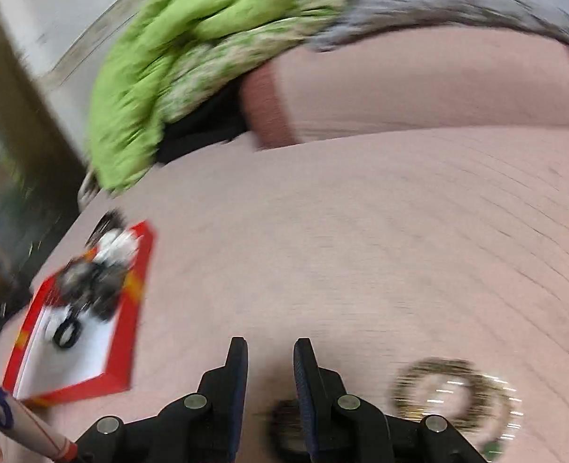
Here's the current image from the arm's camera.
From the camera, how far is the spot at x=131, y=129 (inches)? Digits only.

23.2

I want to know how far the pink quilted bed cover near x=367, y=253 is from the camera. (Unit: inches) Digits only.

10.3

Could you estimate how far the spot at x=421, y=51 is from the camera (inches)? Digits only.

15.6

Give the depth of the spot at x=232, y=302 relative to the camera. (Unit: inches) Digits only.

10.4

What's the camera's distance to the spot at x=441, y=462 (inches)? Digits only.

1.8

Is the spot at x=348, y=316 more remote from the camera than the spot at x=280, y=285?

Nope.

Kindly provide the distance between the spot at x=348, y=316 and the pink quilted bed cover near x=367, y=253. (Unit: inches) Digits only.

2.7

